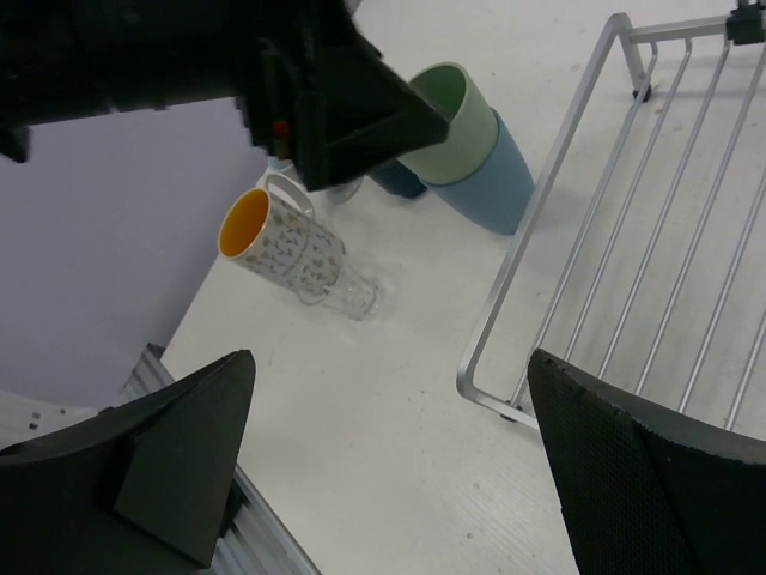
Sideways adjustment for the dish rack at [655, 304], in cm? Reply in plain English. The side-to-side move that centers the gripper on the dish rack at [655, 304] is 19.0 cm right.
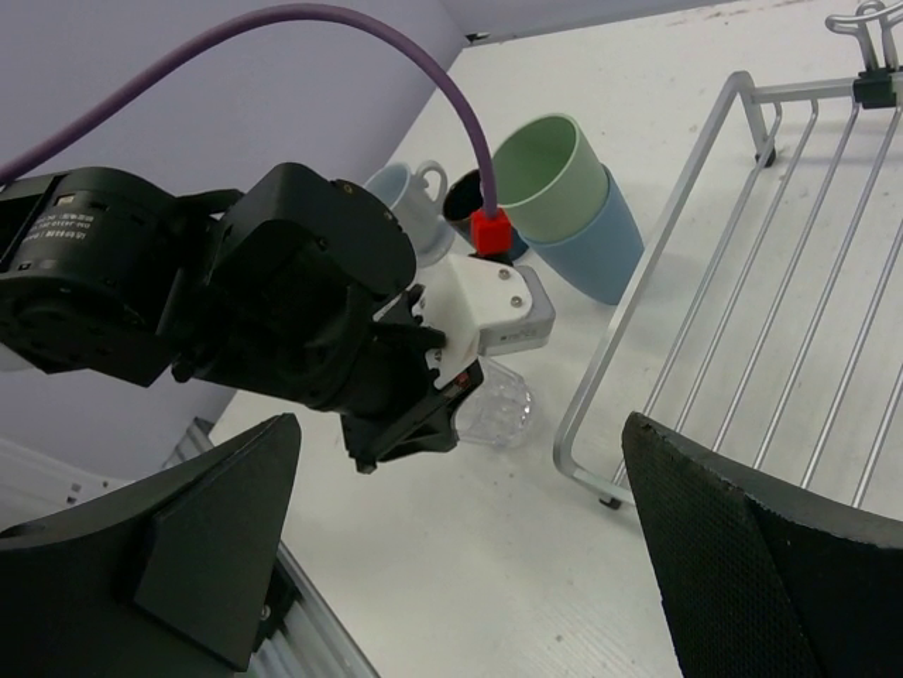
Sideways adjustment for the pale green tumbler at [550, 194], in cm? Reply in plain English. The side-to-side move that centers the gripper on the pale green tumbler at [550, 194] is 5.7 cm right.
